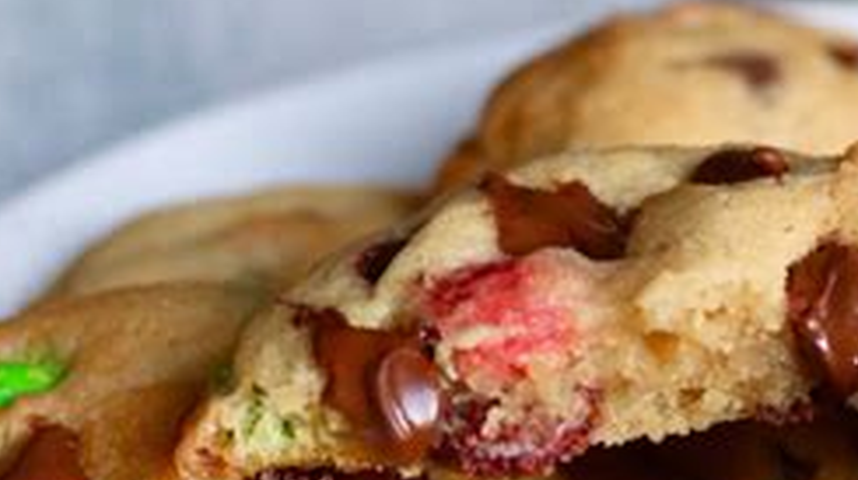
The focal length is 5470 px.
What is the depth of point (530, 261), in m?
0.441
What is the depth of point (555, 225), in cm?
44.6
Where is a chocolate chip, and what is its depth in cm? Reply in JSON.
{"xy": [838, 313], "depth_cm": 43.5}
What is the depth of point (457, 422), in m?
0.436
